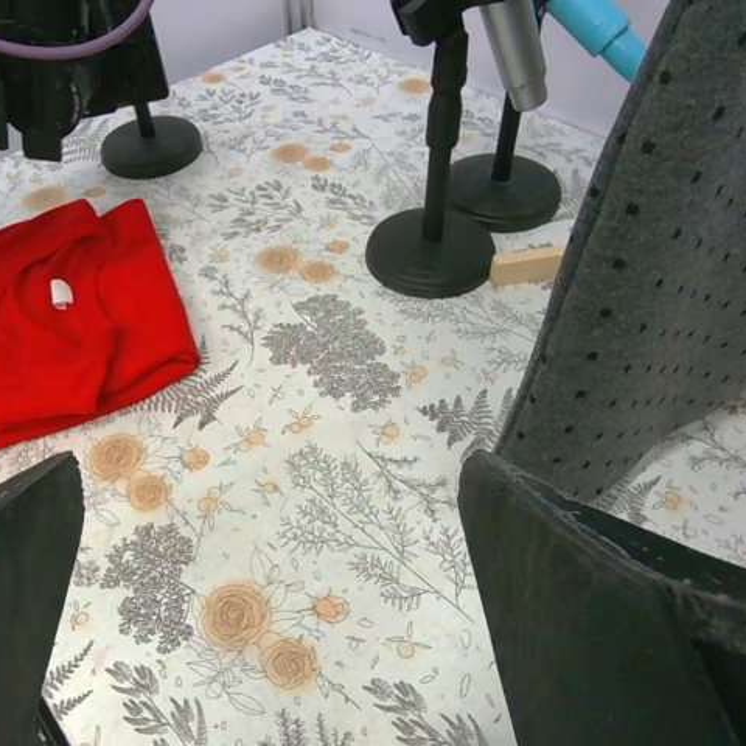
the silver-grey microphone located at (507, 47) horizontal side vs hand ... right
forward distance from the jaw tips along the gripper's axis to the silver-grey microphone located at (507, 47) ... 38.0 centimeters
